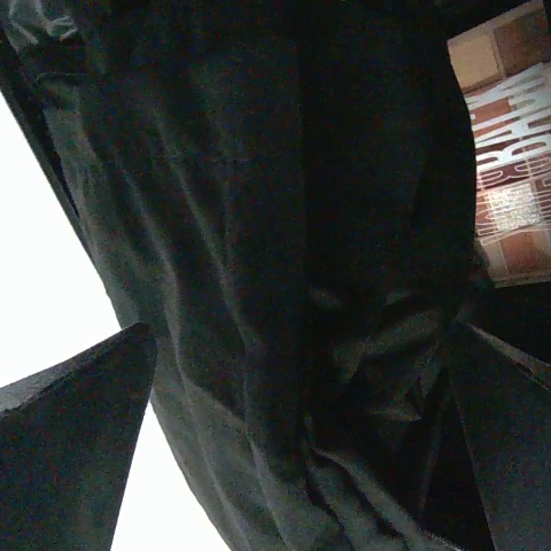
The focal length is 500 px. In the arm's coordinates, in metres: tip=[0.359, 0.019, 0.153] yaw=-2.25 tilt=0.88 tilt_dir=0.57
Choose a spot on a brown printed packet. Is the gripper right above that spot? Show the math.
Brown printed packet: at (546, 161)
Where the gripper would land: (299, 335)
Gap right in the picture ≈ 0.014 m
Gap up in the picture ≈ 0.028 m
Picture right, in the arm's axes = (cos(yaw), sin(yaw)) = (cos(-2.25), sin(-2.25)) = (-0.628, -0.778)
Picture up, in the arm's axes = (-sin(yaw), cos(yaw)) = (0.778, -0.628)
Move = gap right × picture right + gap up × picture up = 0.014 × (-0.628, -0.778) + 0.028 × (0.778, -0.628) = (0.013, -0.028) m
Goal = tip + move = (0.359, 0.019) + (0.013, -0.028) = (0.372, -0.009) m
Length of the move = √(0.013² + (-0.028)²) = 0.031 m
Lined up (within 0.02 m)? 0.031 ≥ 0.02, so no
